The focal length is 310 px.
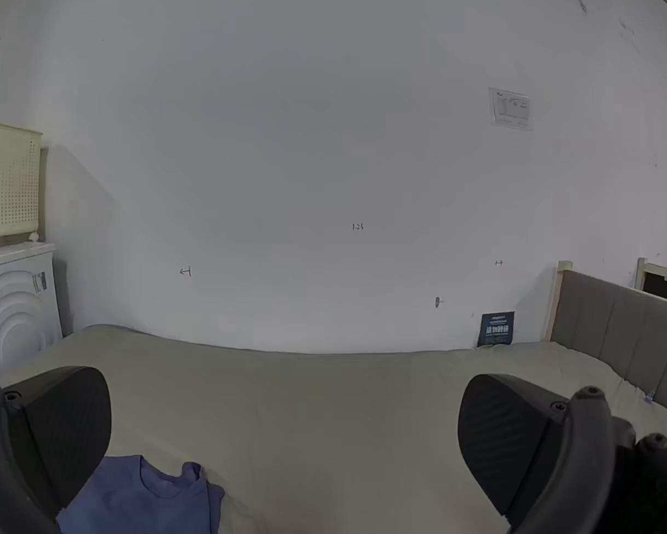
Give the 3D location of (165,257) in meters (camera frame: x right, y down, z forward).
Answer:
(-0.643, -0.024, 1.078)

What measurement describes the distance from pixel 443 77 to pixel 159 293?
1410 mm

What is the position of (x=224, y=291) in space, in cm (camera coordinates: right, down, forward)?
(-40.4, 9.9, 111.8)

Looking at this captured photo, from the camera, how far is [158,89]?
943mm

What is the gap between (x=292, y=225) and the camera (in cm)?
109.0

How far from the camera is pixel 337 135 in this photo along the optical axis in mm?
1037

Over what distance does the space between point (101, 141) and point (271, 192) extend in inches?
30.55

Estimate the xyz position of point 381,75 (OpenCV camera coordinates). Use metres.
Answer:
(0.199, -0.697, 1.000)

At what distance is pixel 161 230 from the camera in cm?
105.8

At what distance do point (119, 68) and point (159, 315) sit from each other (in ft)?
3.529

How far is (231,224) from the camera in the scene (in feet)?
3.522

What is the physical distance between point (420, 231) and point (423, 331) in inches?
15.43

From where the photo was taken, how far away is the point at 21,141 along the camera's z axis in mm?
739

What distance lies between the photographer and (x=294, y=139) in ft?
3.380

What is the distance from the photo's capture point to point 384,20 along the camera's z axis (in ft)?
3.115

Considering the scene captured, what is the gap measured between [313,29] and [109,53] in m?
0.901

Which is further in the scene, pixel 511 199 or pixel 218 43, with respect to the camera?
pixel 511 199

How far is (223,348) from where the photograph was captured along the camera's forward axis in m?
1.087

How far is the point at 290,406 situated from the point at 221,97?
3.476 feet
